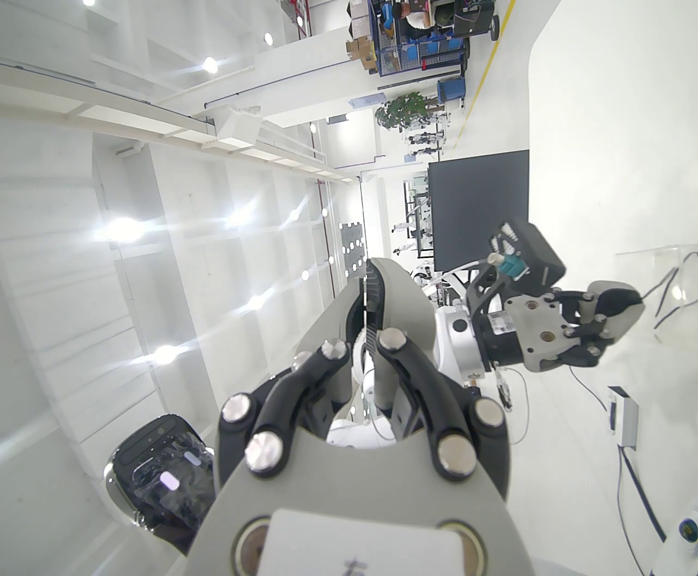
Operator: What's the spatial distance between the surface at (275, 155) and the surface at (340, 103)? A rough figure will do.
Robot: 1.6m
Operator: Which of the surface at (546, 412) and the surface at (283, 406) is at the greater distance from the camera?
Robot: The surface at (546, 412)
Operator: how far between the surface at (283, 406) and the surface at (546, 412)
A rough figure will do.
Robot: 2.8m
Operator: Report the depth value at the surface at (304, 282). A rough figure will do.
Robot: 6.3m
